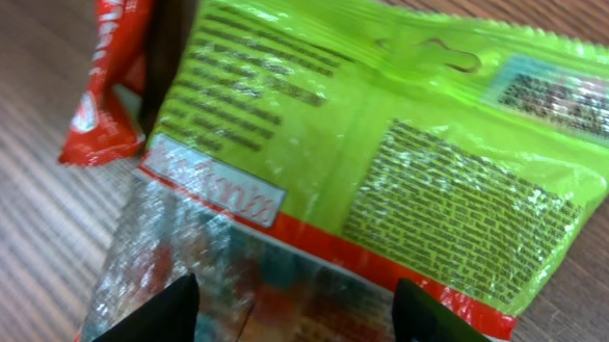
estimated depth of point x=481, y=149	0.100 m
point x=307, y=337 depth estimate	0.106 m
point x=496, y=122 distance from viewpoint	0.100 m
range to point x=280, y=251	0.104 m
point x=496, y=122 ↔ point x=307, y=337 distance	0.087 m
point x=99, y=63 depth value	0.109 m
sensor-to-point x=518, y=9 distance	0.115 m
